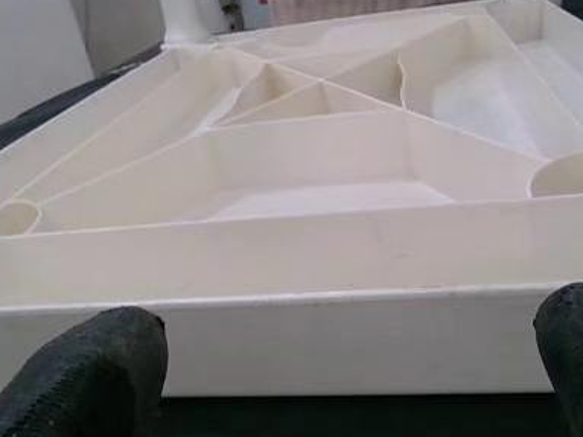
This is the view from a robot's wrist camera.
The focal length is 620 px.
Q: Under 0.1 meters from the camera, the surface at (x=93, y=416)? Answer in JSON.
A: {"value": true}
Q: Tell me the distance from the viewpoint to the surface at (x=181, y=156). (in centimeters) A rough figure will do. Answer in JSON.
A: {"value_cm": 29}
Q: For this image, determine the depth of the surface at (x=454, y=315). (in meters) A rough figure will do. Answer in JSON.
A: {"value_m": 0.13}
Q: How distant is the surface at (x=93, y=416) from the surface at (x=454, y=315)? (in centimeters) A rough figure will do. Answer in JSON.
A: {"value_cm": 9}
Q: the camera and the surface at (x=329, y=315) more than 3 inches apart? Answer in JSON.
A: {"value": true}
